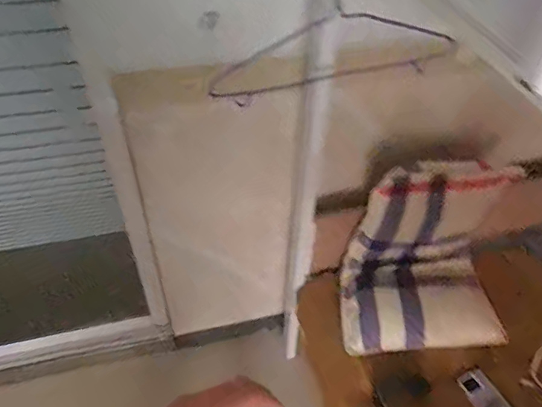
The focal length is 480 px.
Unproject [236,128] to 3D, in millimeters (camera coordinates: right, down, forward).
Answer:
(-80, -177, 1130)

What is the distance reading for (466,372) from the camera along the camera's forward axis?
121.8 centimetres

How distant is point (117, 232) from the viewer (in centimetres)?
142.2

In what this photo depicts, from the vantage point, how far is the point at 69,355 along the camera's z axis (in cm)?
167.2

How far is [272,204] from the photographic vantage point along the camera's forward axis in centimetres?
153.1

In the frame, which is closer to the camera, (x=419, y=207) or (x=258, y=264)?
(x=419, y=207)

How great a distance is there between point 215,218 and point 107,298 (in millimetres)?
491

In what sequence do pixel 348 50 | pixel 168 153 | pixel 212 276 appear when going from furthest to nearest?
pixel 212 276, pixel 168 153, pixel 348 50

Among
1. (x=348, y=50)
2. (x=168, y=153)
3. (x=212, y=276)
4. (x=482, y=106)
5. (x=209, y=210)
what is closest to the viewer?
(x=348, y=50)

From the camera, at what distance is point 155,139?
1.141 m

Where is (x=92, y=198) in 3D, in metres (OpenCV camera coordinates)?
(-0.470, -0.012, 1.259)

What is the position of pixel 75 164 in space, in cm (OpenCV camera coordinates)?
(-46.3, -9.2, 113.2)

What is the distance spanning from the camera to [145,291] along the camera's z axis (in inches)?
63.51

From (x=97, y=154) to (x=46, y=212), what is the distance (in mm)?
243

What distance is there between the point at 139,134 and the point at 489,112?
0.798 metres

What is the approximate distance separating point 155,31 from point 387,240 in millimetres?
818

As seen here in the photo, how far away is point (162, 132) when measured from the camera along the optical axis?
1.116 metres

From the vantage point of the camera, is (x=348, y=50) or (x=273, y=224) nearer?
(x=348, y=50)

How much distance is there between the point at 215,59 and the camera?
2.706ft

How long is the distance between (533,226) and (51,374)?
1.674 metres

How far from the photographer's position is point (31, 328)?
1.590 m

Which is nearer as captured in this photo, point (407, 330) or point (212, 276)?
point (407, 330)

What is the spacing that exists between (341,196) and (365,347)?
1.366 ft
